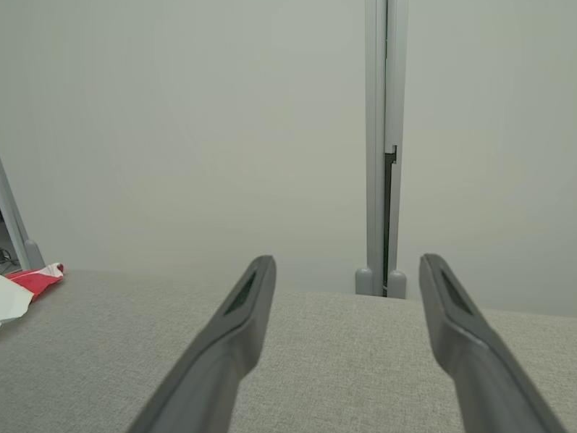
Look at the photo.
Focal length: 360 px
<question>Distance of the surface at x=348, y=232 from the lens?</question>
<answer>That's 72.3 cm.</answer>
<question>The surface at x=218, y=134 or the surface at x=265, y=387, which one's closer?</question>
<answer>The surface at x=265, y=387 is closest.</answer>
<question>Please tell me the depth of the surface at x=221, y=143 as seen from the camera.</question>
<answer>76.4 cm.</answer>
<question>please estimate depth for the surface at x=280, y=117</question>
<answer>It's roughly 70.0 cm from the lens.</answer>
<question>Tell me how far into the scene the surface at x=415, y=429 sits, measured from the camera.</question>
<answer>Looks like 22.7 cm.</answer>
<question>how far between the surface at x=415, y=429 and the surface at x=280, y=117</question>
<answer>58.7 cm or so.</answer>
